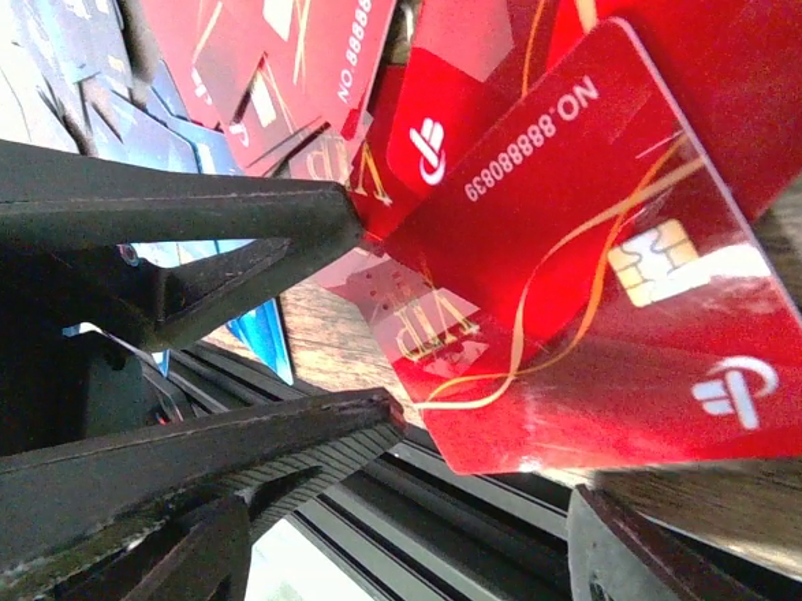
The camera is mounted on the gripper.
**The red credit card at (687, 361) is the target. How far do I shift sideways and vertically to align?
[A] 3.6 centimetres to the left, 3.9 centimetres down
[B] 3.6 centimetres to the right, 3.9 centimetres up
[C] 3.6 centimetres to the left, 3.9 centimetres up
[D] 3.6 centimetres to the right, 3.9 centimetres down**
[B] 3.6 centimetres to the right, 3.9 centimetres up

